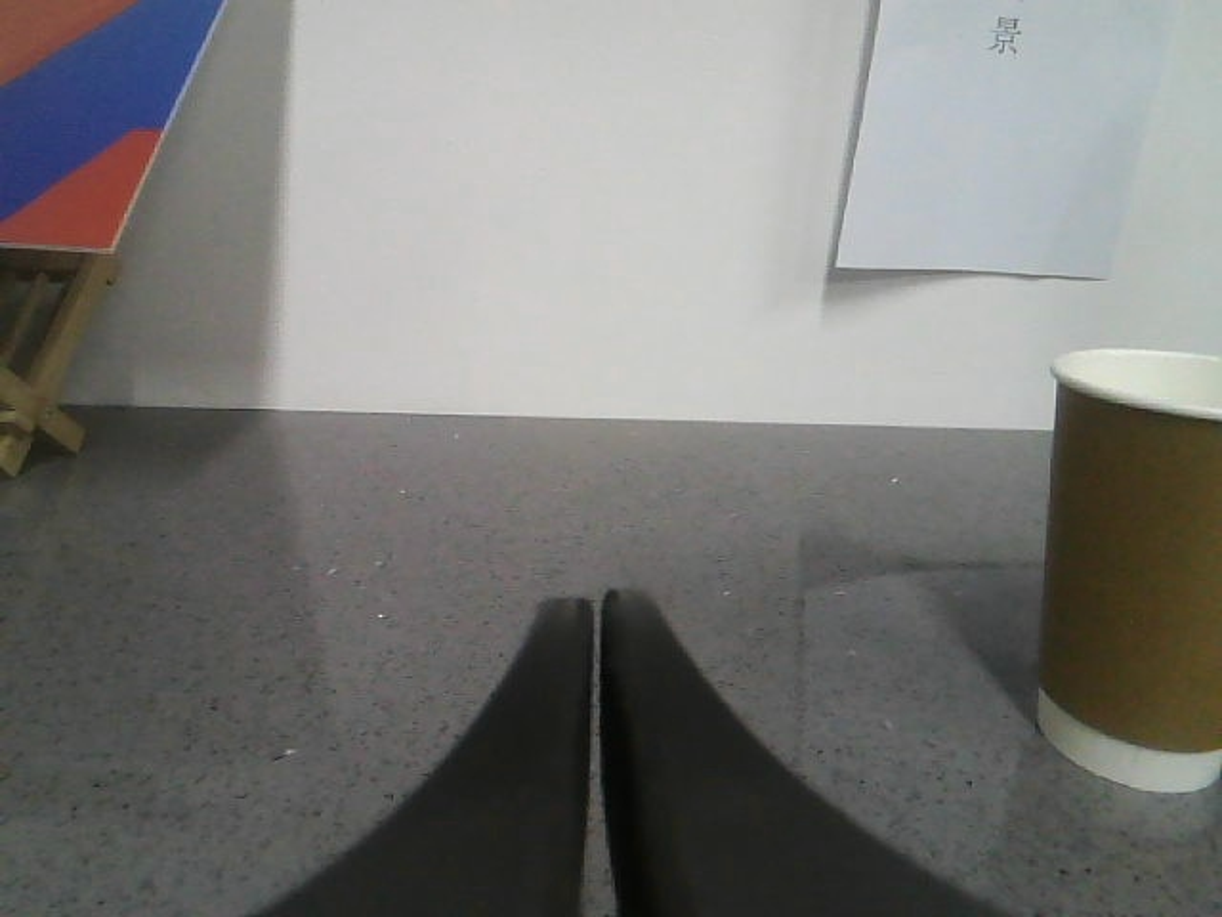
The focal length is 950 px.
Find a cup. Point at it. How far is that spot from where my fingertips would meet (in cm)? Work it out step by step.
Where the fingertips would meet: at (593, 657), depth ~ 12.0 cm
Cup: at (1137, 566), depth ~ 29.6 cm
Ahead = object depth - fingertip depth = 29.6 - 12.0 = 17.6 cm
Right of the fingertips ~ 16.8 cm
Down from the fingertips ~ 1.5 cm
Total distance = sqrt(ahead**2 + right**2 + down**2) = sqrt(17.6**2 + 16.8**2 + 1.5**2) = 24.4 cm
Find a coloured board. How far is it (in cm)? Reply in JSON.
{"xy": [58, 230], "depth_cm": 42.2}
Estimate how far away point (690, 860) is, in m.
0.065
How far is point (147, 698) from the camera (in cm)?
33.9
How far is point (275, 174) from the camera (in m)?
0.654
